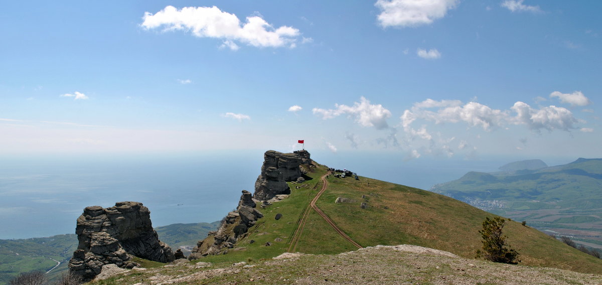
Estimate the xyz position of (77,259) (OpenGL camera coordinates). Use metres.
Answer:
(-32.55, -16.99, -38.81)

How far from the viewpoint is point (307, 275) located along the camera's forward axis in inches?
1065

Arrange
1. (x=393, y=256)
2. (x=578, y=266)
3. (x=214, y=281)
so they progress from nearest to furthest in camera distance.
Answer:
(x=214, y=281) → (x=393, y=256) → (x=578, y=266)

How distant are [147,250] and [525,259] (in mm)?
68793

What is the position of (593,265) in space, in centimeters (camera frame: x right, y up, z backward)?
(5235, -2193, -4766)

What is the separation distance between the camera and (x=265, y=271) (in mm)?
28297

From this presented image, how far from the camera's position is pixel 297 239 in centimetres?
5106

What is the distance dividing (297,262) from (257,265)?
198 inches

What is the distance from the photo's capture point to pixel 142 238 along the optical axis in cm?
4866

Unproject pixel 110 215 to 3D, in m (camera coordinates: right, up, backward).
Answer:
(-31.87, -12.10, -44.50)

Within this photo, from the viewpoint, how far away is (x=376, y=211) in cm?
6656

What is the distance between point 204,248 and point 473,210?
250ft

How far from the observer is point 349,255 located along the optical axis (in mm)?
37594

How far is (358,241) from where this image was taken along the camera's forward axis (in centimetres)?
5222

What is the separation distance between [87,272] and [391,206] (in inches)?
2523

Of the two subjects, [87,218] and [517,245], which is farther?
[517,245]

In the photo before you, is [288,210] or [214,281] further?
[288,210]

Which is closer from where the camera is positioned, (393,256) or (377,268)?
(377,268)

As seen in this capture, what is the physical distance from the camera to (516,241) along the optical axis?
57.1 m

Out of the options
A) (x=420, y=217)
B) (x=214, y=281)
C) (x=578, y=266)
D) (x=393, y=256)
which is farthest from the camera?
(x=420, y=217)

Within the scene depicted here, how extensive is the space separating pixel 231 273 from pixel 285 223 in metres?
30.8

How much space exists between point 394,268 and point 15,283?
56.3m

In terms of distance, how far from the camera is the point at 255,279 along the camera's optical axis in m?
25.7
